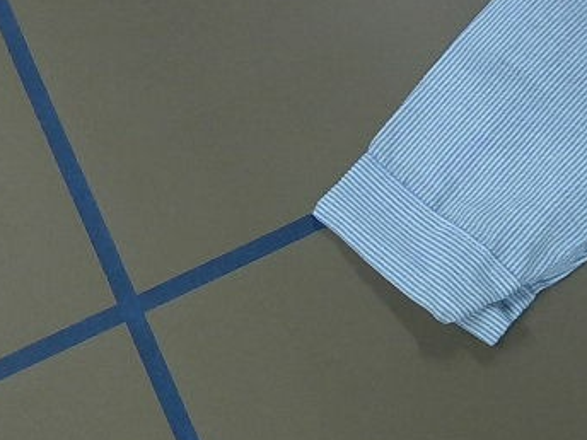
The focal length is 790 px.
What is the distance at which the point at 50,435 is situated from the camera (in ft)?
1.30

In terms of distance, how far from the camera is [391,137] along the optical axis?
1.364ft

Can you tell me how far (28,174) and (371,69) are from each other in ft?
0.62

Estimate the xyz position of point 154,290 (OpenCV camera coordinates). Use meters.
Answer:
(-0.069, 0.036, 0.409)

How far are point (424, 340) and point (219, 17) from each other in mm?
207

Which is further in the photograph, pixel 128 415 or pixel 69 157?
pixel 69 157

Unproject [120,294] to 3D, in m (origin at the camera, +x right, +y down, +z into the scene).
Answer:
(-0.086, 0.037, 0.410)

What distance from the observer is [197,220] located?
16.43 inches

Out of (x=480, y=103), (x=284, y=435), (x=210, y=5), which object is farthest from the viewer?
(x=210, y=5)

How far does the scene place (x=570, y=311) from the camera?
1.275 ft

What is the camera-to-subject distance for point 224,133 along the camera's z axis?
428 mm

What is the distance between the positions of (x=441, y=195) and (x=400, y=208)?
0.075 ft

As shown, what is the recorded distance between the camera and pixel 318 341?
1.300ft

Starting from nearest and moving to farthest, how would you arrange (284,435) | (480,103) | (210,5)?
(284,435) < (480,103) < (210,5)

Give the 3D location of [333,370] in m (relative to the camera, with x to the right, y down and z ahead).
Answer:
(0.020, 0.075, 0.392)

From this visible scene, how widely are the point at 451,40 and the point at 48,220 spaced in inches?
9.17

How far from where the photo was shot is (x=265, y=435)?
387 millimetres

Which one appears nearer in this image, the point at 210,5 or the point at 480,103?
the point at 480,103

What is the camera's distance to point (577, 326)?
38.6cm

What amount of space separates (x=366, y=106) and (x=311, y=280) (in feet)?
0.32

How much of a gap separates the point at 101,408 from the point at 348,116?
0.19m

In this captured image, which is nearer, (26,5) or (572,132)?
(572,132)

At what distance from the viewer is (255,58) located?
1.435 ft
